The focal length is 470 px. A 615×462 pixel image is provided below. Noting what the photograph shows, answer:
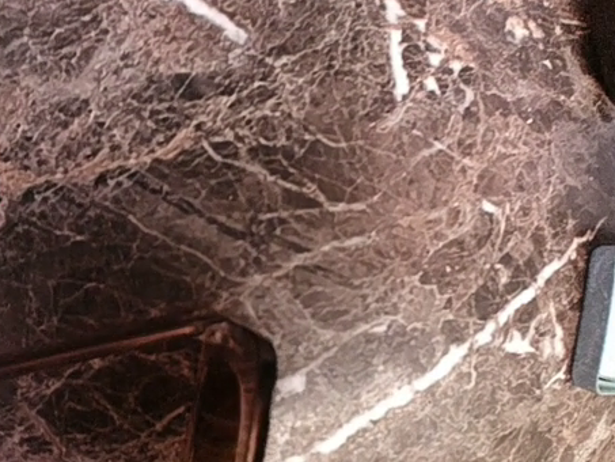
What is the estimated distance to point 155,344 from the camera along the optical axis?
4.57 inches

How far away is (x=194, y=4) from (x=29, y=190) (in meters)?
0.070

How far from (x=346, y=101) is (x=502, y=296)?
0.304ft

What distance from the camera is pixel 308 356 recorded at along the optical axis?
0.438 feet

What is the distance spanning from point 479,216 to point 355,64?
0.069 meters

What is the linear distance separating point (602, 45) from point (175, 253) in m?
0.211

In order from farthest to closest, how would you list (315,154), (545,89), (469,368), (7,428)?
(545,89), (469,368), (315,154), (7,428)

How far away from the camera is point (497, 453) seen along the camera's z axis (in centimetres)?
16.7

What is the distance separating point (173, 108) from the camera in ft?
0.392

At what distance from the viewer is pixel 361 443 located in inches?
5.54

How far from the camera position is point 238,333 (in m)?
0.118

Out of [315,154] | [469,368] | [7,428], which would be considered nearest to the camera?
[7,428]

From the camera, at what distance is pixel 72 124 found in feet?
0.357

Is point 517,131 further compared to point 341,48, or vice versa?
point 517,131

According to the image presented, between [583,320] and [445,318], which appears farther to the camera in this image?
[583,320]

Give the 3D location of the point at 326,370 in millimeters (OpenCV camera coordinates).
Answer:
(6, 42, 136)

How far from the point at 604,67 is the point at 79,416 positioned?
0.255 meters

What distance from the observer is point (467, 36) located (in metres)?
0.164

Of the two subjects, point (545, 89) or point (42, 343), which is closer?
point (42, 343)

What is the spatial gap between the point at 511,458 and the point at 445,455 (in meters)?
0.041

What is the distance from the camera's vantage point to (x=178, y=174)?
0.120 metres

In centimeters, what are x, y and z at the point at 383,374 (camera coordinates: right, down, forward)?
(2.5, 4.5, 14.4)

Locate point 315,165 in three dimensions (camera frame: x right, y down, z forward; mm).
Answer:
(2, -19, 136)
